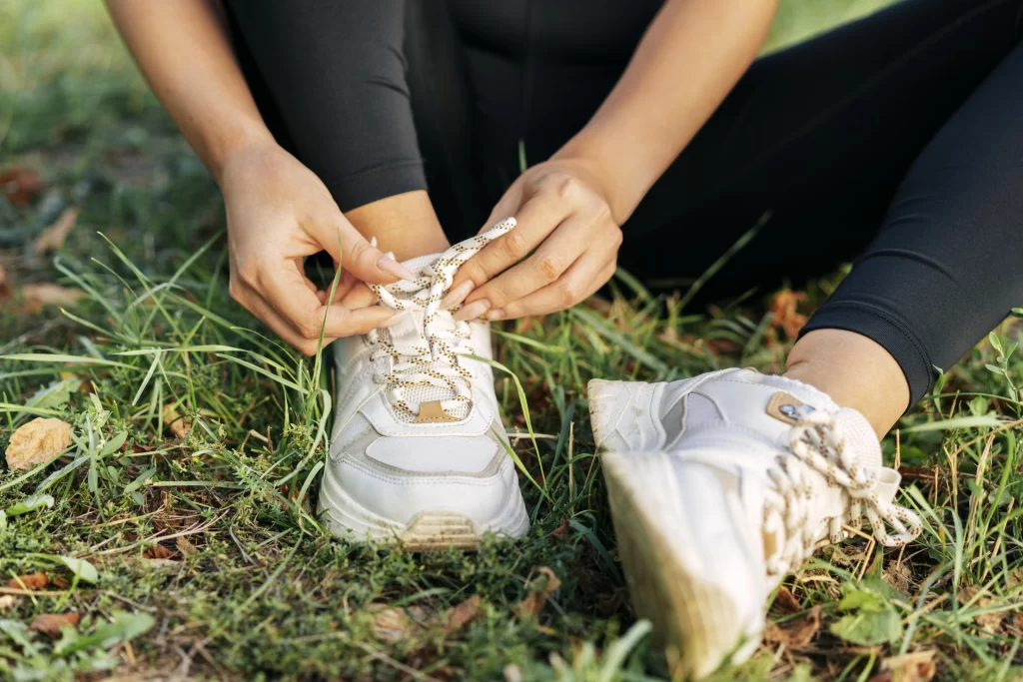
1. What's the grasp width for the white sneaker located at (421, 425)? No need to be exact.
Best guess: 90 mm.
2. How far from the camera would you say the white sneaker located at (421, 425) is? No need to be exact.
Looks like 611 mm.
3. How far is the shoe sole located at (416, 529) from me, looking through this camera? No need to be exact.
I'd say 569 mm.
